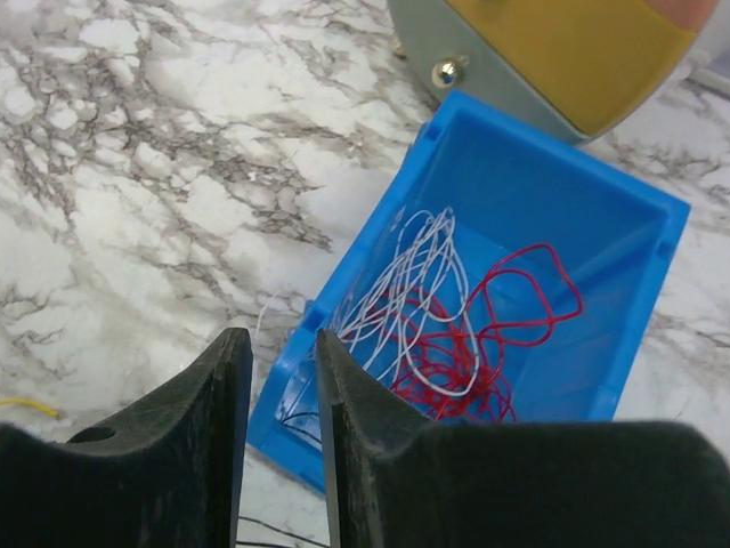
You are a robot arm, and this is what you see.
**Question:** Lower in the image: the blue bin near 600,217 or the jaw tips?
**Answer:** the jaw tips

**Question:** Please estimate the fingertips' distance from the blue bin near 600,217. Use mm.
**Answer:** 255 mm

